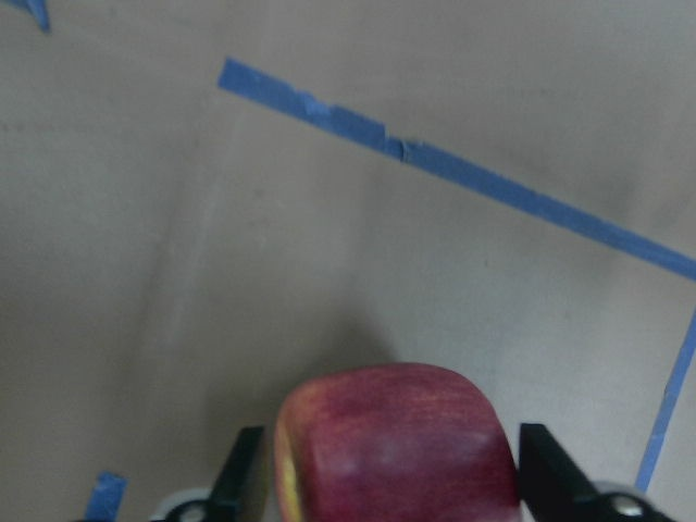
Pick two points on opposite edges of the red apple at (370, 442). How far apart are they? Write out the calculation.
Real size ≈ 6.8 cm
Endpoints: (275, 442), (507, 442)
Size in the image = 507 - 275 = 232 px
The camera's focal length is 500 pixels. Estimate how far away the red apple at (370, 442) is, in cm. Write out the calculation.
Distance from the camera = focal length · real size / size in the image = 500 · 6.8 / 232 = 14.7 cm
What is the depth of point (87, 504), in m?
0.171
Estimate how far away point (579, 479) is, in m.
0.117
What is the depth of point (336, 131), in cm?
17.9
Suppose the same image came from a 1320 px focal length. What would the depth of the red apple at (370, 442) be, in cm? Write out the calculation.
Distance from the camera = focal length · real size / size in the image = 1320 · 6.8 / 232 = 38.7 cm
